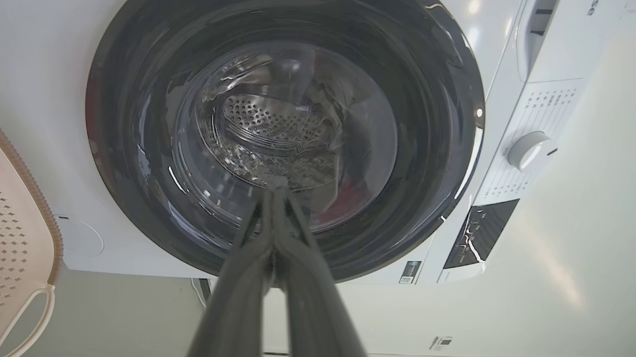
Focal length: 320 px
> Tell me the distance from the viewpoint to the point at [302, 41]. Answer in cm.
About 40.8 cm
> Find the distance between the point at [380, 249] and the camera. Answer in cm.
About 56.1 cm
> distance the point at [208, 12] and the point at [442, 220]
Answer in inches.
About 17.8 in
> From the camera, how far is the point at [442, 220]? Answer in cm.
About 53.6 cm
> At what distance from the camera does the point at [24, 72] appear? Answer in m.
About 0.440 m
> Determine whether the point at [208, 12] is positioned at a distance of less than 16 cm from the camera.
No
